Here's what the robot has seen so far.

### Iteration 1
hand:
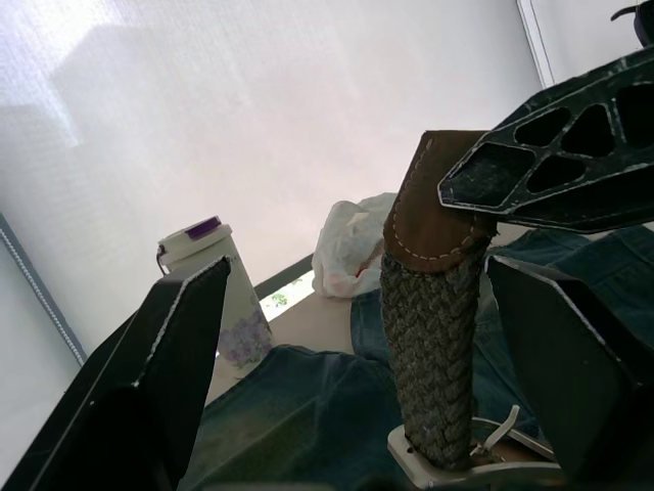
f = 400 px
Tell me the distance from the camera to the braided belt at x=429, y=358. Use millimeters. 114 mm

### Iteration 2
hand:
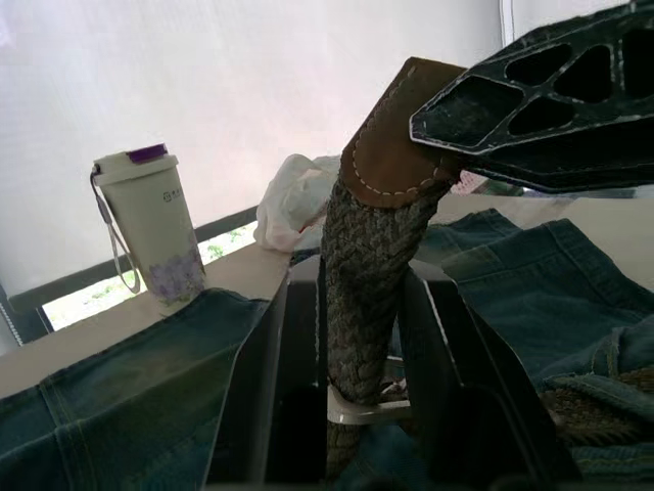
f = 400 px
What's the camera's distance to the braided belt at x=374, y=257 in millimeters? 94 mm
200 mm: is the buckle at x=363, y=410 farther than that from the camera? no
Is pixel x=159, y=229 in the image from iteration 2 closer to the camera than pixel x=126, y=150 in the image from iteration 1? yes

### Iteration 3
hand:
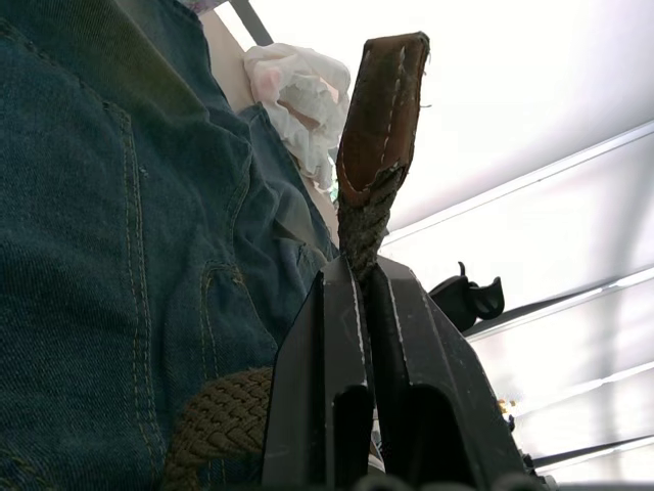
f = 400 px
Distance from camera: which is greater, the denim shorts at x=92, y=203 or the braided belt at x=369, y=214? the denim shorts
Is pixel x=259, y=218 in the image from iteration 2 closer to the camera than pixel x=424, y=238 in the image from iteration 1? no
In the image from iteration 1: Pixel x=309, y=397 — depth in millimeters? 362 mm
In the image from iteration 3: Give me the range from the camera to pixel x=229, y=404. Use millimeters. 122 mm
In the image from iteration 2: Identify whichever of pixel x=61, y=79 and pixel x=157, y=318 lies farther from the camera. pixel x=61, y=79
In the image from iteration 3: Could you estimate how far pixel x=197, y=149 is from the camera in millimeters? 272 mm
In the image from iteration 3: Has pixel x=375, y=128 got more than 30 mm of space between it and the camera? yes
